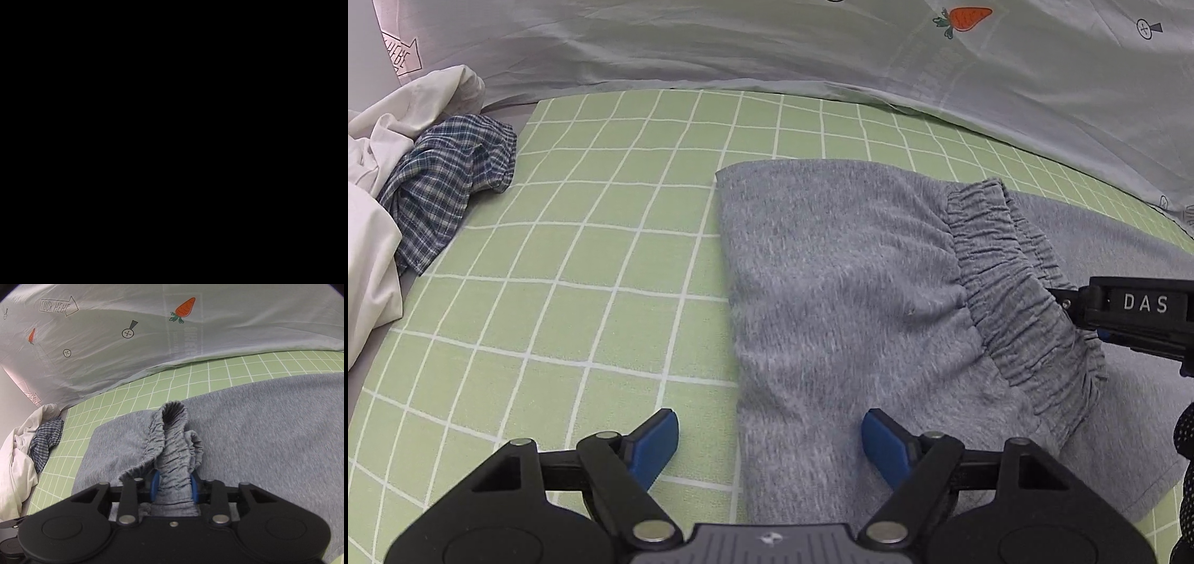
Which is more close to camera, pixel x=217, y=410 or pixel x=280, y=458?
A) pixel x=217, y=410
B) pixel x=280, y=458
B
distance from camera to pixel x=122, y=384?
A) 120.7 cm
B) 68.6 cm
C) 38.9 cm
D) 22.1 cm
C
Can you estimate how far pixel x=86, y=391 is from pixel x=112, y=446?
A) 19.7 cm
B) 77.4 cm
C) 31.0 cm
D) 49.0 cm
C
